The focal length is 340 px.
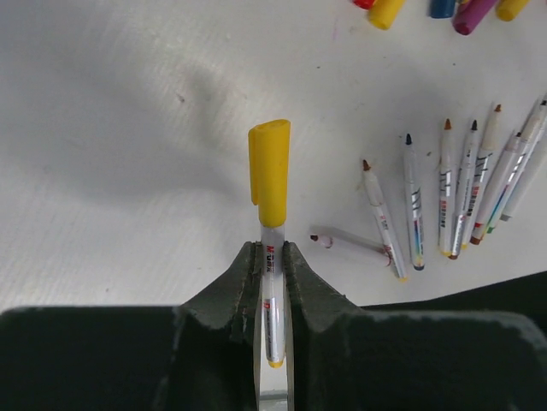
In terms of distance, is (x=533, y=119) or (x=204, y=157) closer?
(x=204, y=157)

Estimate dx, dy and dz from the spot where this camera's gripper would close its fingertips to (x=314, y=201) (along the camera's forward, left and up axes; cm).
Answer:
(5.4, -2.5, 2.2)

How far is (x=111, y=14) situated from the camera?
0.382 feet

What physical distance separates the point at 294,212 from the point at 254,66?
8.6 centimetres

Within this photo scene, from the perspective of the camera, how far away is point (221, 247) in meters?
0.188

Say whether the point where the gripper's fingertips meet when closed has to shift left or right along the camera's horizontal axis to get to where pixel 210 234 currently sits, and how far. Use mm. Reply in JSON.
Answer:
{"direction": "left", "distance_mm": 34}

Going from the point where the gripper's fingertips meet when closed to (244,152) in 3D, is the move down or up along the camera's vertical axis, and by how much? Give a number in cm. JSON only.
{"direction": "up", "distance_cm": 4.6}

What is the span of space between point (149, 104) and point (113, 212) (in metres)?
0.051

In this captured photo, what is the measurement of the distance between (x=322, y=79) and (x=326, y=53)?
0.039 feet

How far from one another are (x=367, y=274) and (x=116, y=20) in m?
0.231

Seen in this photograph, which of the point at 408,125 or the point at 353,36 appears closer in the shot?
the point at 353,36

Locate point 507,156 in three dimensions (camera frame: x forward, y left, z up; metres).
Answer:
(0.270, -0.190, 0.043)

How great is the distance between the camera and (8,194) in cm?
12.8

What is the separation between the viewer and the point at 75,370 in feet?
0.100

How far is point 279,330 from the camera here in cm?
17.0

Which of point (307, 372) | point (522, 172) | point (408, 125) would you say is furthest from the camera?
point (522, 172)

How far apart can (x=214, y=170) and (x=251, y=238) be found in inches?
1.97

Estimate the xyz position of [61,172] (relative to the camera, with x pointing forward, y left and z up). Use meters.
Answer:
(0.133, 0.085, 0.015)

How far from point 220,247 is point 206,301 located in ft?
0.351

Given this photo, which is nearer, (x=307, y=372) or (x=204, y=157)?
(x=307, y=372)

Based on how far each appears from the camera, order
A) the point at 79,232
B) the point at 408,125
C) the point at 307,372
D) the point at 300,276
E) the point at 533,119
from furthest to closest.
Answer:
the point at 533,119
the point at 408,125
the point at 79,232
the point at 300,276
the point at 307,372

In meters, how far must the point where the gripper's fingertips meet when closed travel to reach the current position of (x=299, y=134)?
0.064

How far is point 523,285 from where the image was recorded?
14.5cm

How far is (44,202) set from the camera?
0.135m

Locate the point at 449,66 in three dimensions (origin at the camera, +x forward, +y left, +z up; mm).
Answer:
(201, -106, 86)

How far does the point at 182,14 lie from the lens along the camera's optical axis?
0.126 metres

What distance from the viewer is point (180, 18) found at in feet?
0.415
